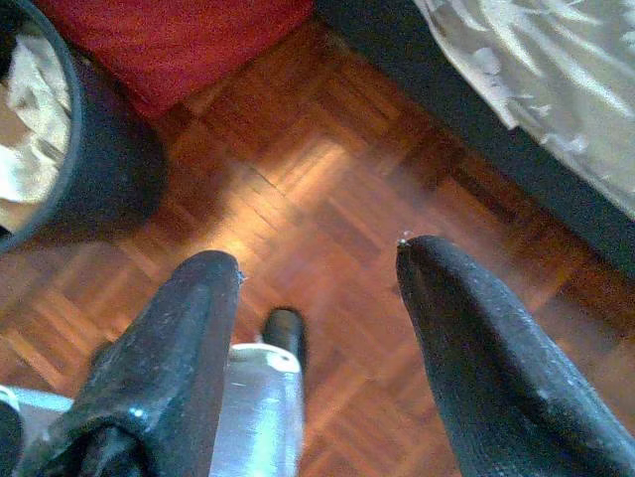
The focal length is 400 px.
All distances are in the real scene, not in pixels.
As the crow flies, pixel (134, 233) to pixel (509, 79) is 22.7 inches.
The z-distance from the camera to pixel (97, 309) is 25.7 inches.
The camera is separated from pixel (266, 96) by 24.9 inches.
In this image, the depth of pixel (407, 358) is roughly 24.5 inches.
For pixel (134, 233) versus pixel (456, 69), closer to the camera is pixel (456, 69).
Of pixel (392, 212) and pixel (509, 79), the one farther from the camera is pixel (392, 212).
